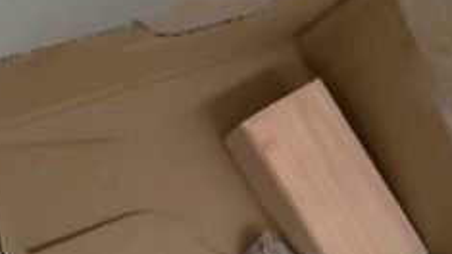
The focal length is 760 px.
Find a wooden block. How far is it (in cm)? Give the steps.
Location: (302, 158)
Endpoints: (279, 227), (375, 167)
Apparent size = sqrt((375 - 279)^2 + (227 - 167)^2) = 113 px
Real size: about 6.7 cm
Distance from the camera = focal length * real size / apparent size = 760 * 6.7 / 113 = 45.1 cm
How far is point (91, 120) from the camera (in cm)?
43.5
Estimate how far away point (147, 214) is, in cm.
43.7
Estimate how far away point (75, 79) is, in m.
0.391
